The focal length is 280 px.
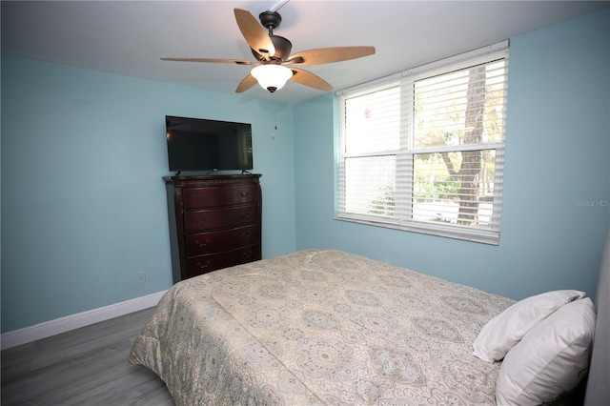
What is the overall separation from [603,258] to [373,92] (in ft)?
8.06

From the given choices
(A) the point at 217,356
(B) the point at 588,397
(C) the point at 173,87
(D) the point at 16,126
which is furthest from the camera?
(C) the point at 173,87

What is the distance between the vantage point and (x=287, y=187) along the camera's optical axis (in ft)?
13.2

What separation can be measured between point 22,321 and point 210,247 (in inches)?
63.4

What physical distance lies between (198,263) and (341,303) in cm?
182

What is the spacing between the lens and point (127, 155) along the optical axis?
2.79 metres

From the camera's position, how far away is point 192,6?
1.63 metres

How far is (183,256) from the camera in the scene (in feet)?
9.18

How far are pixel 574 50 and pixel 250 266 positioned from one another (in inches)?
106

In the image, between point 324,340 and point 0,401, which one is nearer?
point 324,340

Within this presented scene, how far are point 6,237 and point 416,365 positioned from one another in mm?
3124

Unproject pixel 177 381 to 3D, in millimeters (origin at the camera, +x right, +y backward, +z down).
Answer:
(-676, -1486, 950)

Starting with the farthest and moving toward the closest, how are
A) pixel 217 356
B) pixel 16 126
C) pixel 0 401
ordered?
pixel 16 126 > pixel 0 401 > pixel 217 356

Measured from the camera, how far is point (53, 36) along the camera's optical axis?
6.38 feet

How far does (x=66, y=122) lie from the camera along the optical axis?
2.48 metres

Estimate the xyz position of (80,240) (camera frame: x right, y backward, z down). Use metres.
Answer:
(-2.08, -2.59, 0.35)

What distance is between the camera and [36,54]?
223 centimetres

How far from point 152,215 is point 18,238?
102 centimetres

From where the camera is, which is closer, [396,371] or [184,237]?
[396,371]

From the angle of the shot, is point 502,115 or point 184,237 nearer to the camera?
point 502,115

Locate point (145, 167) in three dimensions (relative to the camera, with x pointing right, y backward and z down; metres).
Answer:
(-1.66, -2.90, -0.37)

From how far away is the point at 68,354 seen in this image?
2.22 meters

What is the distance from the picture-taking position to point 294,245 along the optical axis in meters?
4.16
